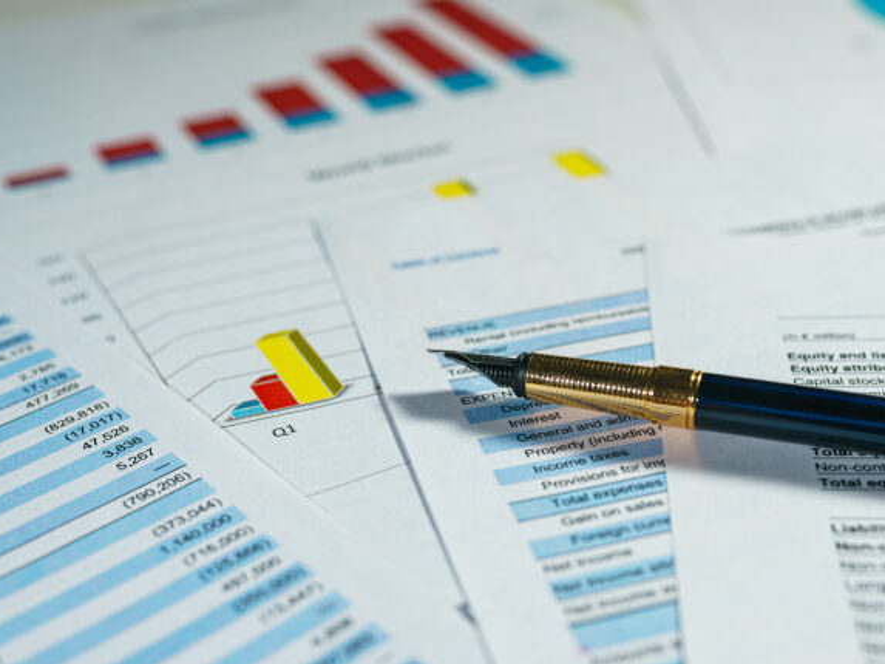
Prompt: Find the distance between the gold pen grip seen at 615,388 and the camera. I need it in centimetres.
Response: 28.8 cm

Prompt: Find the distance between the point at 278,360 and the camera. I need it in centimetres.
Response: 31.9 cm

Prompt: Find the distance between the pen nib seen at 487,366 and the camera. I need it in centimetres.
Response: 29.4 cm

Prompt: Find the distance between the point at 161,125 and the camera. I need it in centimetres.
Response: 40.6 cm

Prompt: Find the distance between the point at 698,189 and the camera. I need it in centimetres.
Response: 36.2 cm

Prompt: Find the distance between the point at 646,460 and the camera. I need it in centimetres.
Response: 29.1 cm

